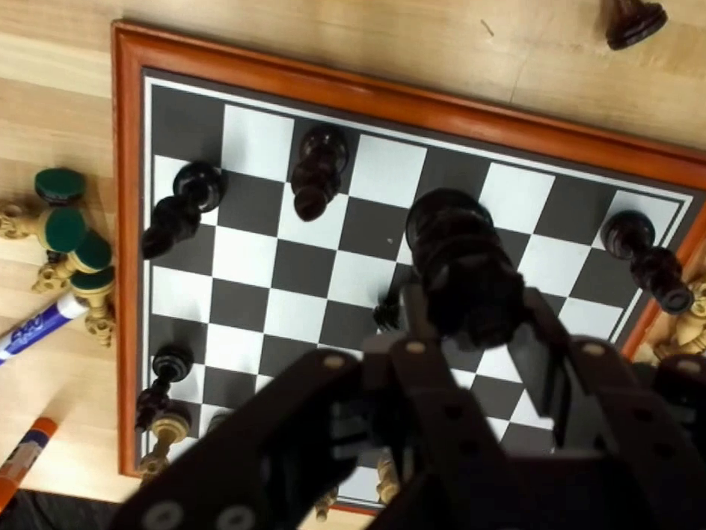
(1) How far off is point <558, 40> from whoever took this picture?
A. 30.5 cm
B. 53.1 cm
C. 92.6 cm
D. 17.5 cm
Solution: A
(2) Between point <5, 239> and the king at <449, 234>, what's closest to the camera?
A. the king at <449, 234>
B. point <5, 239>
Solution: A
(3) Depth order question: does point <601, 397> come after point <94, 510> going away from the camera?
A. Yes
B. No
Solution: B
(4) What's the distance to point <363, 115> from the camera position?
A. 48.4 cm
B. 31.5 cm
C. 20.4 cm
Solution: B
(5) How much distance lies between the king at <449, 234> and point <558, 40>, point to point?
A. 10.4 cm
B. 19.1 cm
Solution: B
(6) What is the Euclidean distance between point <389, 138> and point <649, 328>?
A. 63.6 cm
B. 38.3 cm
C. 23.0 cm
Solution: C
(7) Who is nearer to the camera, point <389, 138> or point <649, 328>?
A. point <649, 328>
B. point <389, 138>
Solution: B
